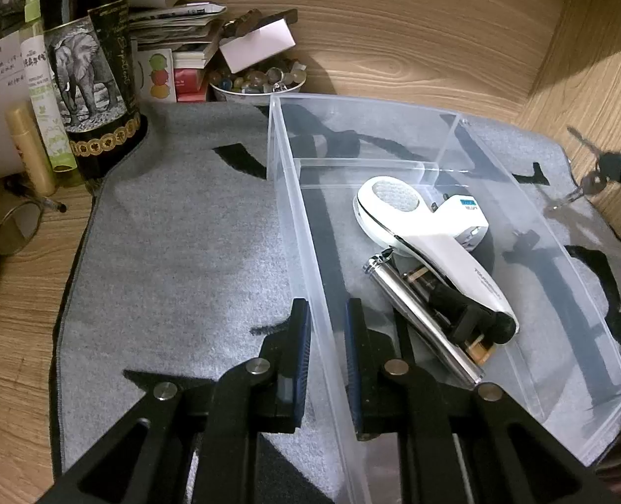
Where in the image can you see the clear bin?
(577,297)

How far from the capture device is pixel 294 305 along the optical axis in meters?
0.111

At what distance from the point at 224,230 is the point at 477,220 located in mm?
176

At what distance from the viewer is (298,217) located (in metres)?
0.125

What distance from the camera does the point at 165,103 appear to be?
23.9 cm

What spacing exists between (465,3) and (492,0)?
1.96 inches

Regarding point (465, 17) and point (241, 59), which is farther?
point (465, 17)

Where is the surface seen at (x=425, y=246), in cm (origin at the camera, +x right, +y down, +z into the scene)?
(7.2, -0.3, 18.3)

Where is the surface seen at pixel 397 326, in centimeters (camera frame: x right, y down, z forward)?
(5.2, 4.6, 17.6)

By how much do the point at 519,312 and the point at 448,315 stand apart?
8.5cm

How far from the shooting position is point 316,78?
35.0 cm

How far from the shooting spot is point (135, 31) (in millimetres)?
170

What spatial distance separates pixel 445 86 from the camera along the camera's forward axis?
0.374 m

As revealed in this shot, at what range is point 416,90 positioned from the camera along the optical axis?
0.377m

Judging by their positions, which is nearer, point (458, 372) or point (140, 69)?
point (458, 372)

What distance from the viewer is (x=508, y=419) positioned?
53mm

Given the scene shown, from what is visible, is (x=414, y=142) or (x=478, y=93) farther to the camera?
(x=478, y=93)

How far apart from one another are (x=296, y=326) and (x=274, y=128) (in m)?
0.127
